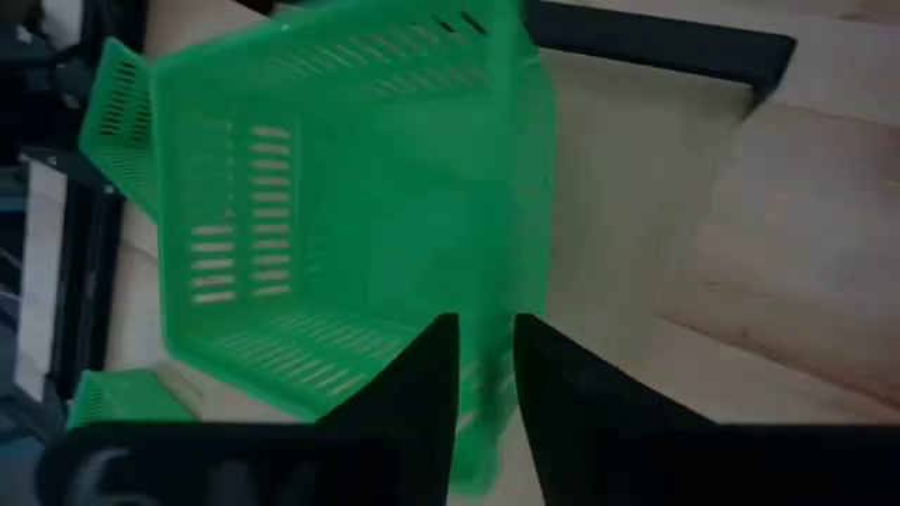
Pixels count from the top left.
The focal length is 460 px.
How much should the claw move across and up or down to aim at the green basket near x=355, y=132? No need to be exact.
54mm to the left, 38mm up
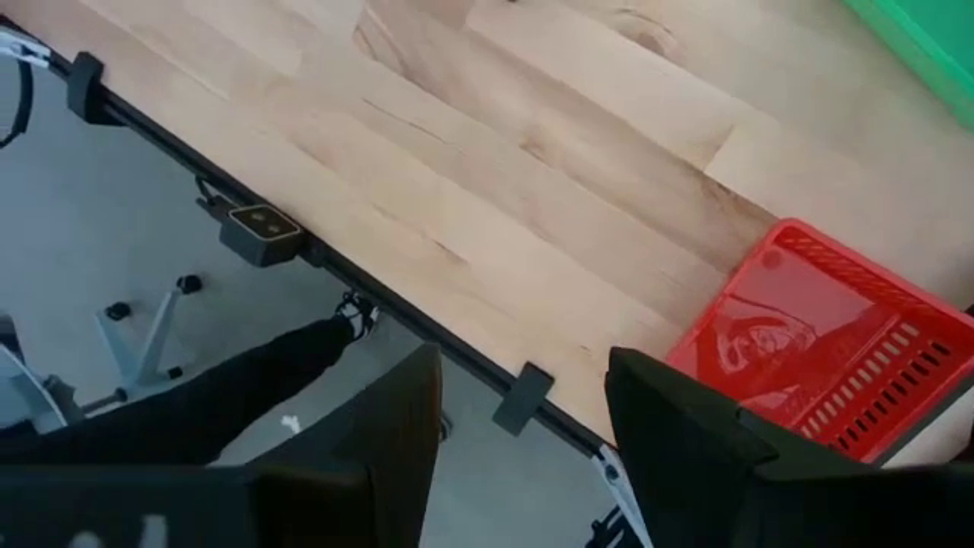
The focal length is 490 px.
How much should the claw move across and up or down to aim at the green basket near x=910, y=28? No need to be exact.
182mm to the right, 83mm up
